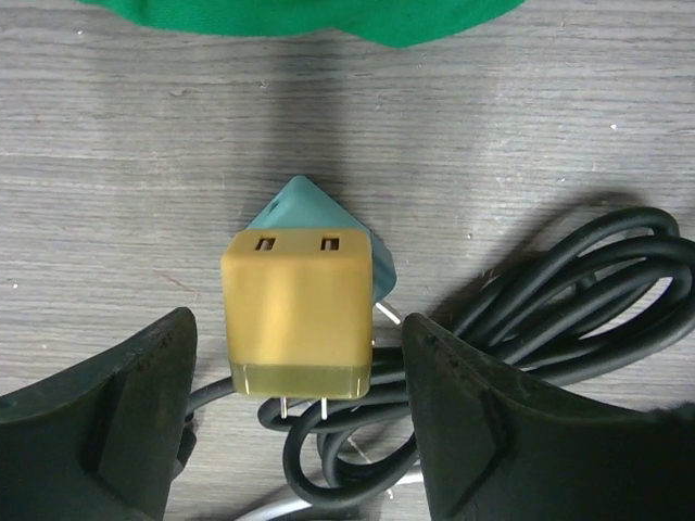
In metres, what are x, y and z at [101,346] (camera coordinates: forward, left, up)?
(0.191, 0.105, -0.037)

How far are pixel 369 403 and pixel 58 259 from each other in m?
0.13

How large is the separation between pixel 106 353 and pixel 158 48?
0.10 meters

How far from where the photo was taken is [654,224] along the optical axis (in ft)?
0.51

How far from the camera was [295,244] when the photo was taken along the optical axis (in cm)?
12.6

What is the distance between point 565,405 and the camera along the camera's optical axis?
0.253 ft

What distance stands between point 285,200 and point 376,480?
0.13 meters

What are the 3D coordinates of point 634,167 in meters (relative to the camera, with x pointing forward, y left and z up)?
(0.164, -0.095, 0.031)

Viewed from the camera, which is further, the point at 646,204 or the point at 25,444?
the point at 646,204

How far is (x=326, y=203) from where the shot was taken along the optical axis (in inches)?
5.75

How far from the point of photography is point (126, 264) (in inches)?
6.81

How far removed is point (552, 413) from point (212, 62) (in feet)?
0.43

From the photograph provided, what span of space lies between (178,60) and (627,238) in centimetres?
16.3

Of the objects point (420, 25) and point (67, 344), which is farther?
point (67, 344)

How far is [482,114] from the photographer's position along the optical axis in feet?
0.51

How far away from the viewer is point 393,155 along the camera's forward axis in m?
0.16

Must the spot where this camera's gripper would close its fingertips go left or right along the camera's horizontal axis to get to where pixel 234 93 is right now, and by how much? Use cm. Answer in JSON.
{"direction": "left", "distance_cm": 2.0}

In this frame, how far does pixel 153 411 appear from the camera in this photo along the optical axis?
0.338ft

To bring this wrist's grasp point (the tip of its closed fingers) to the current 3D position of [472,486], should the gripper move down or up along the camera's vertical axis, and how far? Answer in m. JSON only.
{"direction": "down", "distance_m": 0.023}

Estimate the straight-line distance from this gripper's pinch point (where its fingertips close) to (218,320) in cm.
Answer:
5.3

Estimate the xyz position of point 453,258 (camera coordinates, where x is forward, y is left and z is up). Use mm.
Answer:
(178, -38, 1)

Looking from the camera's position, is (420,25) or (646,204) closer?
(420,25)

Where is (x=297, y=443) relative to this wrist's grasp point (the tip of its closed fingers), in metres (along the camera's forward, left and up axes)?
(0.035, 0.004, -0.053)

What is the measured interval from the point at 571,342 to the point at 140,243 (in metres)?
0.16

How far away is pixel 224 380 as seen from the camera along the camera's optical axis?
0.18 meters

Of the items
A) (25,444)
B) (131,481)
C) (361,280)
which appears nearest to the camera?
(25,444)

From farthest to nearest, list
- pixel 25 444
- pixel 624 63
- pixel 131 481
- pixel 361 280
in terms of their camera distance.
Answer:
pixel 624 63, pixel 361 280, pixel 131 481, pixel 25 444
